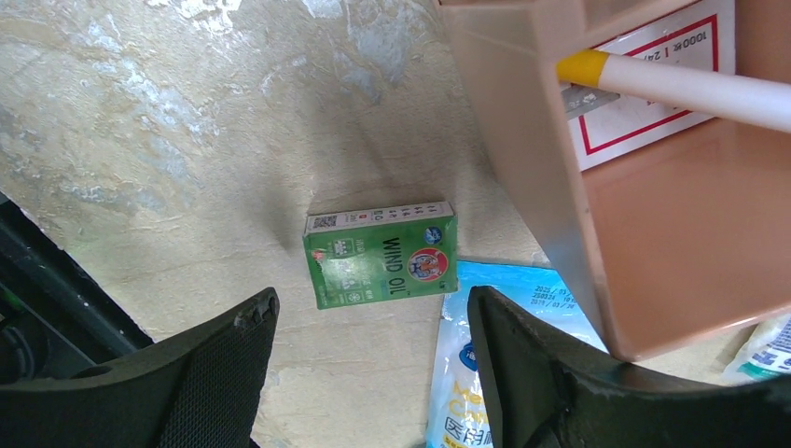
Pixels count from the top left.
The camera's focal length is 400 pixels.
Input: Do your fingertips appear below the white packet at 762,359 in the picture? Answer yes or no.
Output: no
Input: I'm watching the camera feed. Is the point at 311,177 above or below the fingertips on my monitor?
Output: above
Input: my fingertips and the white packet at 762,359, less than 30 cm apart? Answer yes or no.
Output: yes
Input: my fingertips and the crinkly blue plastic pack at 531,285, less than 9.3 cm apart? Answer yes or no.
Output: yes
